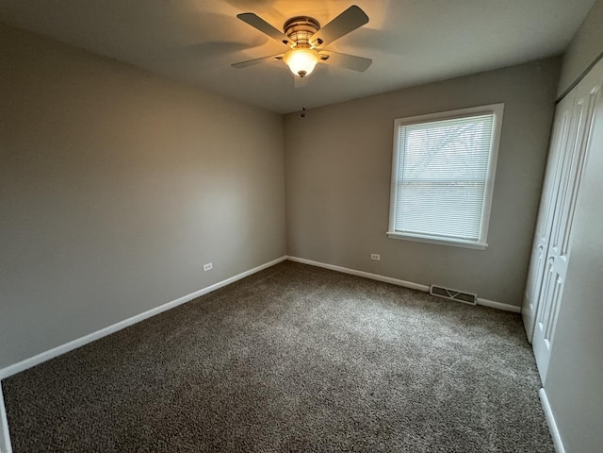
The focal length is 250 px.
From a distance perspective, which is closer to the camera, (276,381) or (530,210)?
(276,381)

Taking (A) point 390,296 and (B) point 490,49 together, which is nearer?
(B) point 490,49

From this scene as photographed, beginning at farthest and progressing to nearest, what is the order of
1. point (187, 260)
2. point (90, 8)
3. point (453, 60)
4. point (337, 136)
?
point (337, 136) → point (187, 260) → point (453, 60) → point (90, 8)

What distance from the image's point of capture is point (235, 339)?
2322 millimetres

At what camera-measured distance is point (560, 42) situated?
2.01 meters

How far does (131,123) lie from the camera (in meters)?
2.41

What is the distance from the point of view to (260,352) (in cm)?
214

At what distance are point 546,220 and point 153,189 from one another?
3.75 metres

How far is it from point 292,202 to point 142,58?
8.87 feet

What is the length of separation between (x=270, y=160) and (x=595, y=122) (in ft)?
11.3

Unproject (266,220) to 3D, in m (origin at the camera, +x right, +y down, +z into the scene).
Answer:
(-0.59, -0.10, 4.09)

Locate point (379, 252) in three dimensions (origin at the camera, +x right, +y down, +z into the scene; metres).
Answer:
(1.12, 0.37, 3.56)

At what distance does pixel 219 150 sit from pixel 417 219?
2748 millimetres

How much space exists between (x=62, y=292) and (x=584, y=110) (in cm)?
416

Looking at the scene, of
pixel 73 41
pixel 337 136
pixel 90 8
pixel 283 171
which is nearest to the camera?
pixel 90 8

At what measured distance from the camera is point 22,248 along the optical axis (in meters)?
1.91

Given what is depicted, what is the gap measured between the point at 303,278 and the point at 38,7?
352cm

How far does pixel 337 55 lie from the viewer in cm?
179

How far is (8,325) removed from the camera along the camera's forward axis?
1895mm

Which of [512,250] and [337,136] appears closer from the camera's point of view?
[512,250]

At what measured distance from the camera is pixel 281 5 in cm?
159

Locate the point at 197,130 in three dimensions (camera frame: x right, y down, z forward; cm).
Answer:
(-125, -115, 295)

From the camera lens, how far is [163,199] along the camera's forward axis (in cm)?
273
